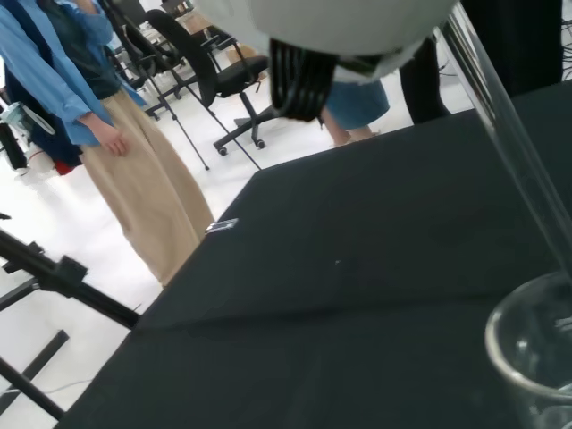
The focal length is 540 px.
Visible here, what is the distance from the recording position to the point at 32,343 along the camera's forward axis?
226.8cm

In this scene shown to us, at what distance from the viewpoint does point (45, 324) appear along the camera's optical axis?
2345 mm

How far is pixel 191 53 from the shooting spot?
3265mm

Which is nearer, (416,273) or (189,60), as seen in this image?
(416,273)

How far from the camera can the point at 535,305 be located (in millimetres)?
234

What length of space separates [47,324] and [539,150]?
2.30m

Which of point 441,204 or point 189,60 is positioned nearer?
point 441,204

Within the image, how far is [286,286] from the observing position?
507 millimetres

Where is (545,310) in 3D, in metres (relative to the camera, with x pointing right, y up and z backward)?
(0.110, -0.041, -0.235)

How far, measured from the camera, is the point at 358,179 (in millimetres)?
631

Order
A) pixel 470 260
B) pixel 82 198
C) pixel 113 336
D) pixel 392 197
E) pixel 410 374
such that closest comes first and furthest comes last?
pixel 410 374 < pixel 470 260 < pixel 392 197 < pixel 113 336 < pixel 82 198

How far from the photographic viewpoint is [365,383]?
363 mm

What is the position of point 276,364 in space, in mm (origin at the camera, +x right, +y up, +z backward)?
(-9, -114, -420)

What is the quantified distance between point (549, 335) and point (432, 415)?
0.11 metres

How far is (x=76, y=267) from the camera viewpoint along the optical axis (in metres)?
0.58

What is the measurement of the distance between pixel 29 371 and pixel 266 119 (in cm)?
205.7

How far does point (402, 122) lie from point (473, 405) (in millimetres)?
2567

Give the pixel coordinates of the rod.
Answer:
(507, 134)
